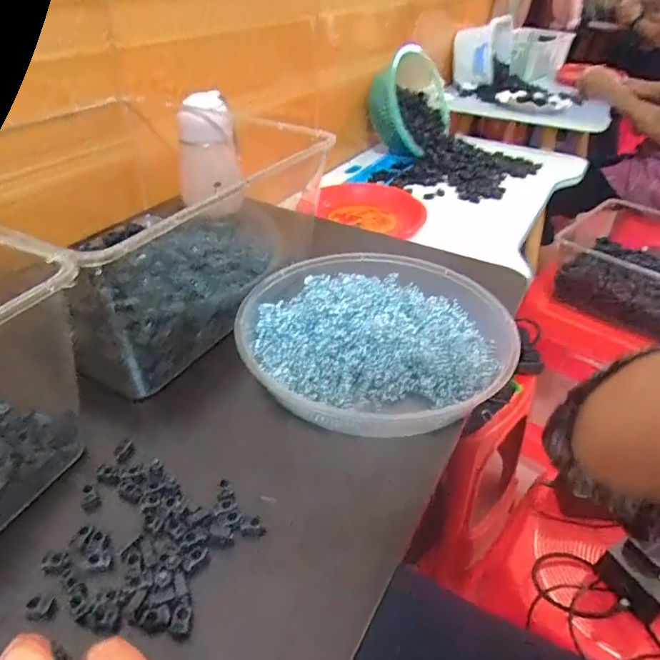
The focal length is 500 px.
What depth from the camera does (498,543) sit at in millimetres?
913

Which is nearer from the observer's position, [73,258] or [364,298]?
[73,258]

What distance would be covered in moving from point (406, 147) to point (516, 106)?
38.8cm

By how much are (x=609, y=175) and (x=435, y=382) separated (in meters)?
1.215

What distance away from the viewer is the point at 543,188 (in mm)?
1155

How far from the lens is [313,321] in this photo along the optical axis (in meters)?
0.449

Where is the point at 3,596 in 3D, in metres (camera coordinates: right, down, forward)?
(-0.183, 0.149, 0.280)

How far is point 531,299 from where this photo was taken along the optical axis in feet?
3.311

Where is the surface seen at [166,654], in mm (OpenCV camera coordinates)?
(-85, 169, 261)

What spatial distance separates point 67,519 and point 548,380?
130.0cm

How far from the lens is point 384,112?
116.5cm

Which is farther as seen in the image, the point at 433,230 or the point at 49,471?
the point at 433,230

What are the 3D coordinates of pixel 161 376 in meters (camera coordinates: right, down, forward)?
(-0.134, 0.037, 0.401)

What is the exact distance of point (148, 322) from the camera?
15.42 inches

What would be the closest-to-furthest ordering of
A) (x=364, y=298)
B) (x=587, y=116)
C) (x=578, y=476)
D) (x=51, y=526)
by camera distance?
(x=578, y=476) < (x=51, y=526) < (x=364, y=298) < (x=587, y=116)

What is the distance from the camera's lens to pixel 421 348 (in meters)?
0.427

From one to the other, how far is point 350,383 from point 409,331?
0.076 meters

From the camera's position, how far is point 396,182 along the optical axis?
1122 millimetres

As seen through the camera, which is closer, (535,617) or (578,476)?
(578,476)

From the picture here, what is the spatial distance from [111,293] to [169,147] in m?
0.384

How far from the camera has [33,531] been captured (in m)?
0.309

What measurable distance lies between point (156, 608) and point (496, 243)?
3.510 ft

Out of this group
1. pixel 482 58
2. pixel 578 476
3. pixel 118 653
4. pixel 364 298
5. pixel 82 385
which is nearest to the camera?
pixel 118 653
